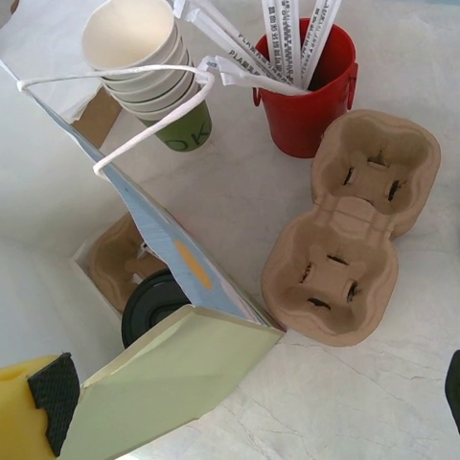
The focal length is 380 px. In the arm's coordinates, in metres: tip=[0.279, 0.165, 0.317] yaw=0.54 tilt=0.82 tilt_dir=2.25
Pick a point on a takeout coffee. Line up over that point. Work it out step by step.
Takeout coffee: pixel (149, 305)
Spot straight below the gripper: (305, 371)
Gap right in the image: about -0.115 m
Gap up in the image: about 0.050 m
Image right, in the arm's axes = (cos(yaw), sin(yaw)) = (cos(0.54), sin(0.54)) = (0.858, 0.514)
Image up, in the arm's axes = (-sin(yaw), cos(yaw)) = (-0.514, 0.858)
Move = gap right * image right + gap up * image up = -0.115 * (0.858, 0.514) + 0.050 * (-0.514, 0.858) = (-0.124, -0.016) m
Target = tip + move = (0.279, 0.165) + (-0.124, -0.016) = (0.155, 0.149) m
Distance to move = sqrt((-0.124)^2 + (-0.016)^2) = 0.125 m
Lined up to begin with (within 0.02 m)? 0.125 >= 0.02, so no
